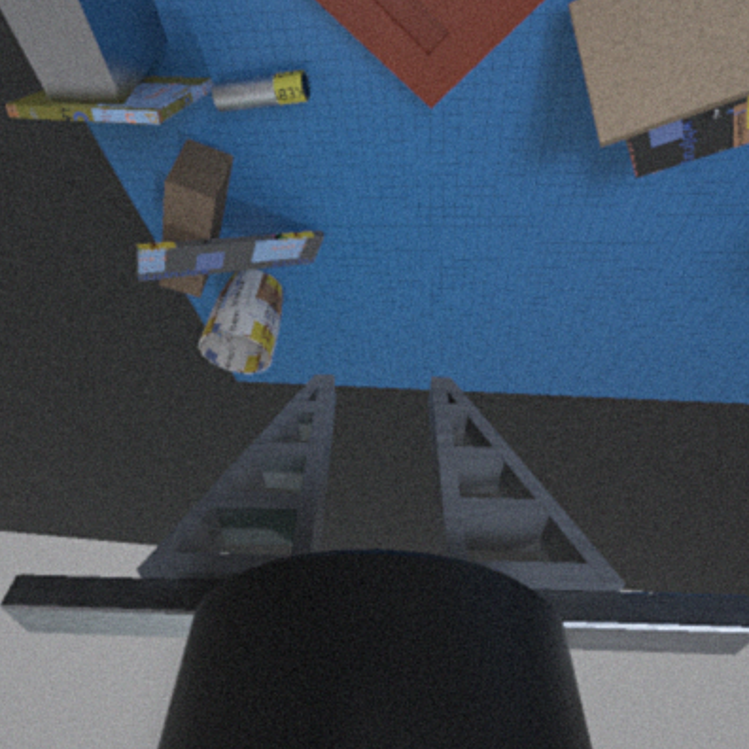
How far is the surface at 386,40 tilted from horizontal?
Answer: 0°
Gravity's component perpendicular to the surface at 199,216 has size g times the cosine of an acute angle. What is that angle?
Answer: 0°
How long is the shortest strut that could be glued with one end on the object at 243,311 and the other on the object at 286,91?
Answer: 7 inches
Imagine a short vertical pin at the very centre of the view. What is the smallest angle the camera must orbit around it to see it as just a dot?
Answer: 58°
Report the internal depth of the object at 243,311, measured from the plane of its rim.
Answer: 4 inches
